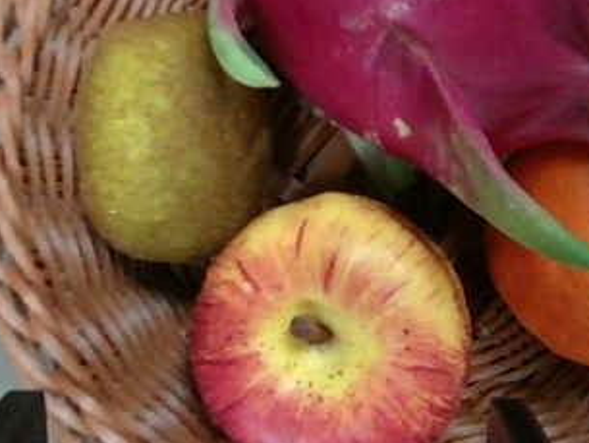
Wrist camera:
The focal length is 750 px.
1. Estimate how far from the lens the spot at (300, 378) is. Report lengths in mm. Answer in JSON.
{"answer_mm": 179}
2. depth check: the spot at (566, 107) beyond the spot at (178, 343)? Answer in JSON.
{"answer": false}
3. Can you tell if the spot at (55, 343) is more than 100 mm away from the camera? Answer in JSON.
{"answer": true}
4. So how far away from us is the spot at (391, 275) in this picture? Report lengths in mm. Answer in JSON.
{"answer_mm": 174}
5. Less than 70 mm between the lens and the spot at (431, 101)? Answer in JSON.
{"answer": false}
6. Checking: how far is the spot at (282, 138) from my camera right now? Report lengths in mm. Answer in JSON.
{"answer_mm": 240}
